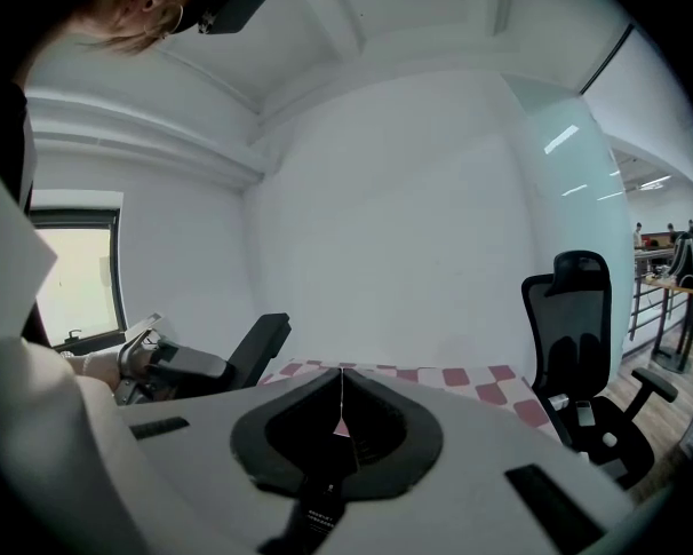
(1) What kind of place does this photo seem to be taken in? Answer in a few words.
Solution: An office-like room with white walls
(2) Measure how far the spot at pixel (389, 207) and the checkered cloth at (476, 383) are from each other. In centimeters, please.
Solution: 94.6 cm.
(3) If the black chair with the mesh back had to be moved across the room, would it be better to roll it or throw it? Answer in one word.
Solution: Roll
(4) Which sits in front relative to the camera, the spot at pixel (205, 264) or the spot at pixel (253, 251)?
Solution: The spot at pixel (205, 264).
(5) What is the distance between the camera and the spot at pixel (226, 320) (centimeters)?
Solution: 121.1 cm.
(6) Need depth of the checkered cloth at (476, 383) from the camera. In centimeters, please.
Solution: 34.7 cm.
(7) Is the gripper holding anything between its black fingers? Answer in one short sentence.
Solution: No, it doesn't appear to be holding anything.
